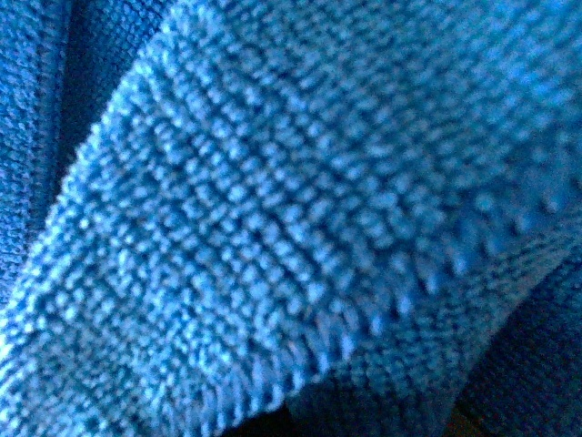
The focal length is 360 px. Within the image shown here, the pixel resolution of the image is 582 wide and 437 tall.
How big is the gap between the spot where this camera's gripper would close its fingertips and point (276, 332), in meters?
0.047

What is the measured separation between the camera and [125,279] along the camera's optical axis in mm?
63

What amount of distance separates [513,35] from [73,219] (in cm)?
8.3

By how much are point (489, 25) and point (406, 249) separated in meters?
0.041

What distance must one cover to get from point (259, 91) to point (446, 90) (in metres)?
0.032

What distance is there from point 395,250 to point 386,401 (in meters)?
0.025

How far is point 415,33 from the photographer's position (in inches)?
2.55

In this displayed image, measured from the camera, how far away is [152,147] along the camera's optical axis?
64 mm

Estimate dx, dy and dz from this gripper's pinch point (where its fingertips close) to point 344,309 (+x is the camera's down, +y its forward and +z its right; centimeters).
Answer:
(-0.9, -4.5, 0.0)

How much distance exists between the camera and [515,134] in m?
0.060

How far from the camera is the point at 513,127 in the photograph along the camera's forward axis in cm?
6.0

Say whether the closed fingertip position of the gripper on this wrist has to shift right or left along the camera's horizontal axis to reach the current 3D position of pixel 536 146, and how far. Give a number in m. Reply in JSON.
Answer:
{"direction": "right", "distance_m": 0.033}

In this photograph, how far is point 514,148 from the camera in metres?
0.060

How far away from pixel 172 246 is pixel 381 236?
3.5cm

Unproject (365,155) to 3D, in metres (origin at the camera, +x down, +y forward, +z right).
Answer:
(-0.011, 0.060, 0.012)

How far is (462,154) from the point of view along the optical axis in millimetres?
60

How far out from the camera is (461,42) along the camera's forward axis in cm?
6.3

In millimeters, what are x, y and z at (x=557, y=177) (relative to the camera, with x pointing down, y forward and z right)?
(-7, 57, 43)

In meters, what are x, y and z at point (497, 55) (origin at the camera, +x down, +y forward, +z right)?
(-0.028, 0.061, 0.035)

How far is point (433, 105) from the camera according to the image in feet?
0.203
